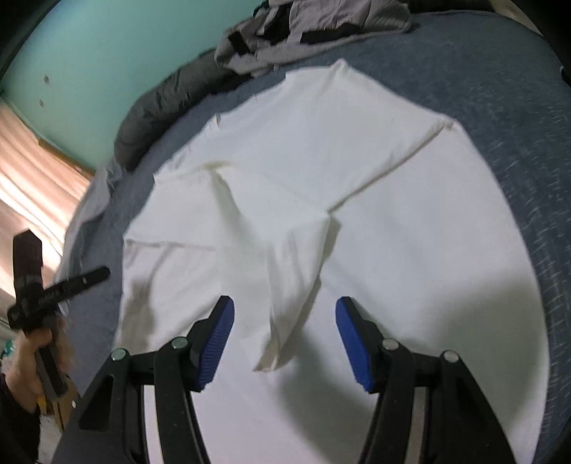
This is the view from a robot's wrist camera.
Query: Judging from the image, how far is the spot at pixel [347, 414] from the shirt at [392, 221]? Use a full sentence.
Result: Going straight from the spot at pixel [347, 414] to the shirt at [392, 221] covers 4.7 inches.
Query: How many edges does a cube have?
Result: Twelve edges
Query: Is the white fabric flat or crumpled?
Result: Partly folded and wrinkled
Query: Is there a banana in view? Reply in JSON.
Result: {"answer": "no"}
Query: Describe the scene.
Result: A white garment lies partly folded on a dark blue-grey surface, with black gripper fingers reaching in from the bottom edge. Darker grey and black fabric is bunched up at the far side, near a teal wall. At the left edge, a hand is holding a black device.
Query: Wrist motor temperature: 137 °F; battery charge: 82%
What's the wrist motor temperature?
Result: The wrist motor temperature is 137 °F.
